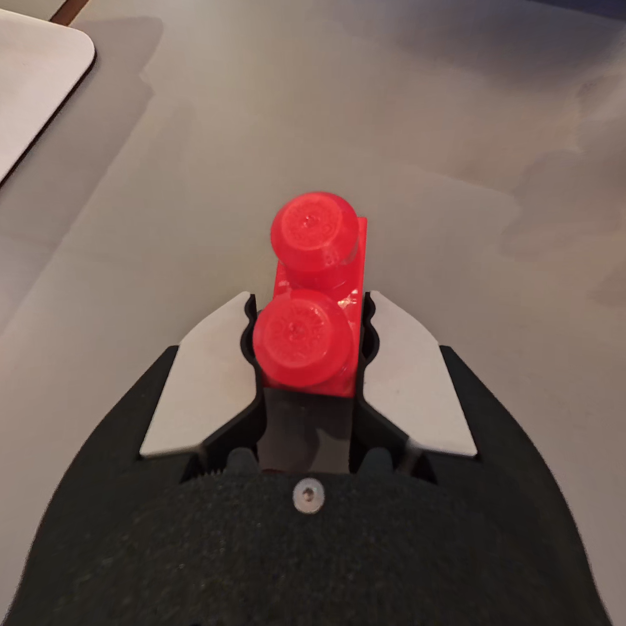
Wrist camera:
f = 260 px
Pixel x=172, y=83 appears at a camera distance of 20 cm.
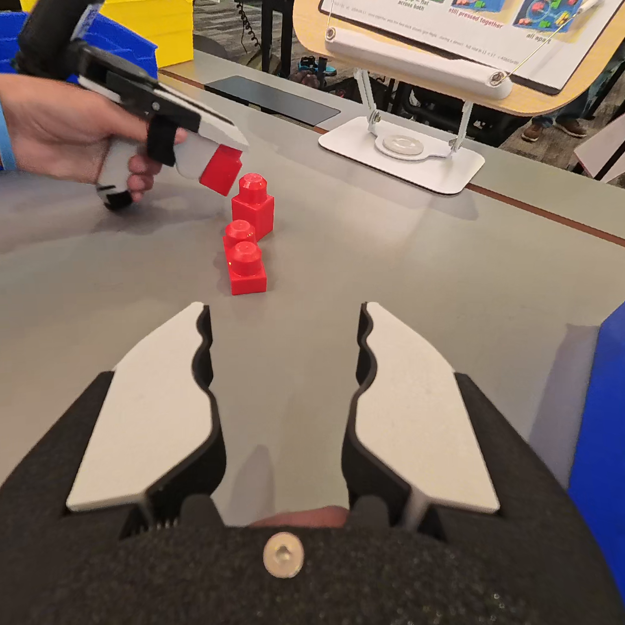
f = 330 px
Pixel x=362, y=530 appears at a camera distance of 5 cm.
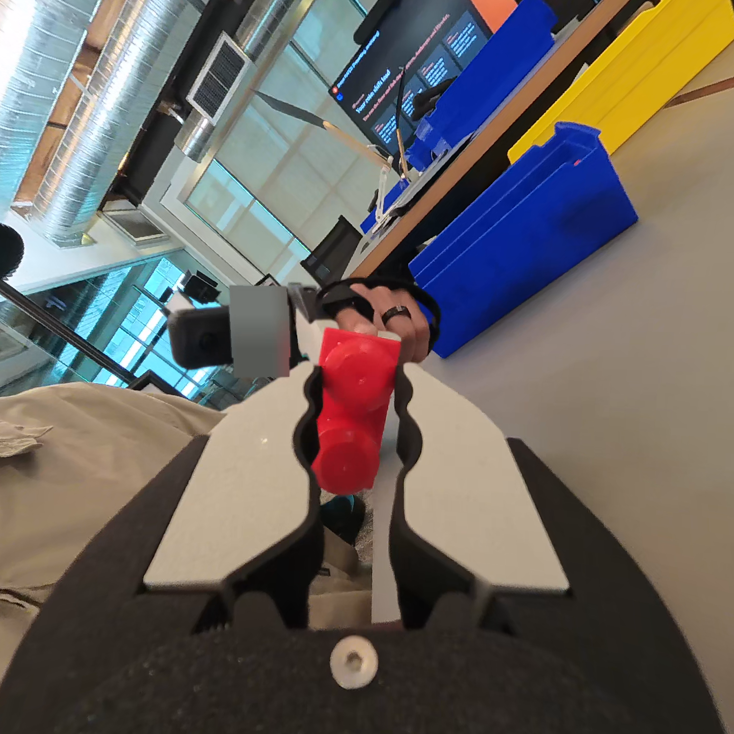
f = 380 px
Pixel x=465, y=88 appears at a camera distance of 87 cm.
